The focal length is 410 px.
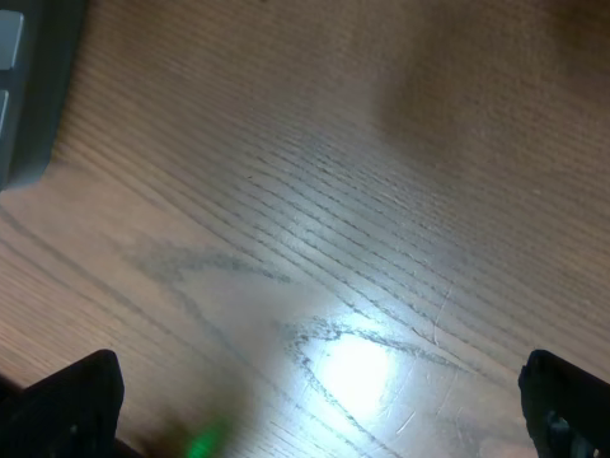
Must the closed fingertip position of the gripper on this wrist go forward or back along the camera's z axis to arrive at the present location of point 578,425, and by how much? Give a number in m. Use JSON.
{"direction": "back", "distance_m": 0.026}

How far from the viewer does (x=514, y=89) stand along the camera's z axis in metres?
0.175

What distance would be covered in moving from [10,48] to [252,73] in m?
0.106

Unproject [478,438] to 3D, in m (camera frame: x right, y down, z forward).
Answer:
(0.097, 0.116, 0.225)

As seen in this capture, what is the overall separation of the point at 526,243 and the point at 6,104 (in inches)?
10.02

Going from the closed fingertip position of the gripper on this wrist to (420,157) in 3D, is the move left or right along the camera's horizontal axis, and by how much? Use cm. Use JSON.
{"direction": "right", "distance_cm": 5.3}

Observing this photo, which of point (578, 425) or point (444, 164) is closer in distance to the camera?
point (578, 425)

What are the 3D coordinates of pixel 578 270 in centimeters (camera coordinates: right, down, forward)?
(12.7, 1.9, 18.7)

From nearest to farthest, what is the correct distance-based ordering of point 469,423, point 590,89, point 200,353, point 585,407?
1. point 585,407
2. point 590,89
3. point 469,423
4. point 200,353

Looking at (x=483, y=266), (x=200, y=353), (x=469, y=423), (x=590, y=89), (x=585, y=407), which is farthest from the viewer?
(x=200, y=353)

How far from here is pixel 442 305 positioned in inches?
8.26

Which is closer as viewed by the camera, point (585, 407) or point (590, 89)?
point (585, 407)

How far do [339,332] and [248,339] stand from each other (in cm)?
5.7

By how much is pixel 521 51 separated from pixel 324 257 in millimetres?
131

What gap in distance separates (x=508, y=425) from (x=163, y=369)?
0.213m

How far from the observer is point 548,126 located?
0.175m

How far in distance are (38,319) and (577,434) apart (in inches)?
12.92

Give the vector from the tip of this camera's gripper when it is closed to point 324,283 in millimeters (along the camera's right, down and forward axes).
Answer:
(9, -5, 130)

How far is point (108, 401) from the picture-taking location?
3.66 inches

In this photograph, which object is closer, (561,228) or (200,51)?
(561,228)

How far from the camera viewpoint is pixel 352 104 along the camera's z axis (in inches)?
7.70

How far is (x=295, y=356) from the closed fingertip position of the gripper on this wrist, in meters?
0.154

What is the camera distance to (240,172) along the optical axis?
0.221 meters

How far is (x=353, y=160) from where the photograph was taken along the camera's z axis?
0.203 meters

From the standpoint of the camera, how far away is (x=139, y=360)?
279 millimetres

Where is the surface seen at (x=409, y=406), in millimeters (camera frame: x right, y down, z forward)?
(60, 101, 232)

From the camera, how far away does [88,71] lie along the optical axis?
0.230m
